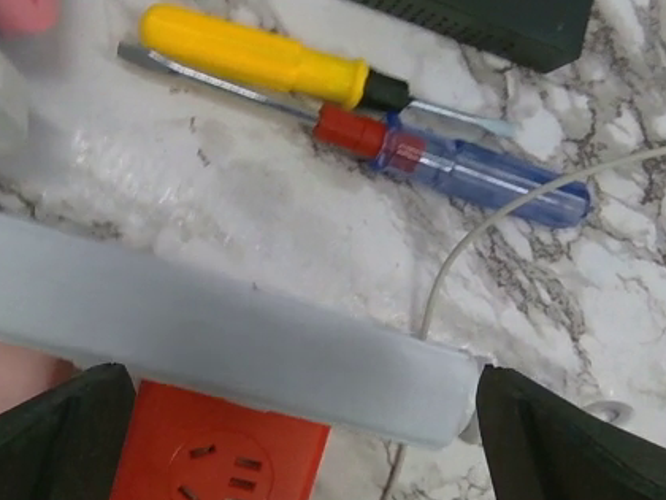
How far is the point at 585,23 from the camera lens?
25.3 centimetres

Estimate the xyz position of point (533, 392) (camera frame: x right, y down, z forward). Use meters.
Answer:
(0.040, 0.028, 0.122)

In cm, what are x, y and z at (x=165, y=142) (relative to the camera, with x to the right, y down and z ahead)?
(-6.2, -4.0, 23.4)

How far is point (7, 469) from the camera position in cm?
9.2

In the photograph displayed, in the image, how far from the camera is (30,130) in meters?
0.222

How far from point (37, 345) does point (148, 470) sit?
51mm

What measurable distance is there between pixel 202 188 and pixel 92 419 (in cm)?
12.4

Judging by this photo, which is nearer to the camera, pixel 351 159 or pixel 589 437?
pixel 589 437

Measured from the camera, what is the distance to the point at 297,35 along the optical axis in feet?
0.813

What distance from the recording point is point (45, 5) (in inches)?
7.60

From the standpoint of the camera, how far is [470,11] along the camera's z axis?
0.240 m

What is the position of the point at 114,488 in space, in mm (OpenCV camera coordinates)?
(-63, 68, 172)

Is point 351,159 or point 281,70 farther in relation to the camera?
point 351,159

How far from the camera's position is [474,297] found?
0.877 ft

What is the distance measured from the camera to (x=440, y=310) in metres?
0.263

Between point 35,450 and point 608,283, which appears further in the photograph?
point 608,283

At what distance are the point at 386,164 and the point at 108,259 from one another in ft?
0.387

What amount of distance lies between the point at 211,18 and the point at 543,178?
0.460ft

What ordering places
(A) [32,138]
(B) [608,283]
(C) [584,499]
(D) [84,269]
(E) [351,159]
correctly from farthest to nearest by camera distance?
1. (B) [608,283]
2. (E) [351,159]
3. (A) [32,138]
4. (D) [84,269]
5. (C) [584,499]

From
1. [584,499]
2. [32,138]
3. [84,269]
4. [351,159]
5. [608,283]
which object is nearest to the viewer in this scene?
[584,499]

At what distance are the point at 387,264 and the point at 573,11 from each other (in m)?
0.123

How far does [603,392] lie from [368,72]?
0.591 ft

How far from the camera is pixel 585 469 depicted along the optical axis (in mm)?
90
